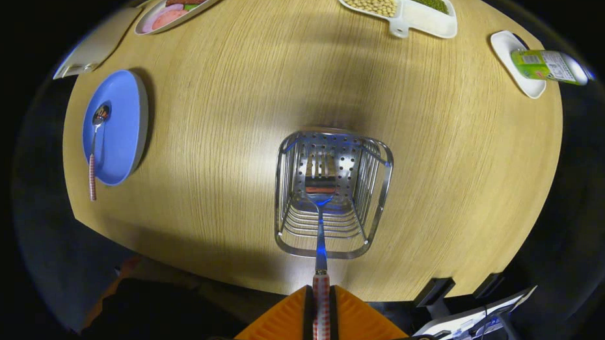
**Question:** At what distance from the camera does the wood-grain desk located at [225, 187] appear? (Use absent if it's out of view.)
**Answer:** 24.9 cm

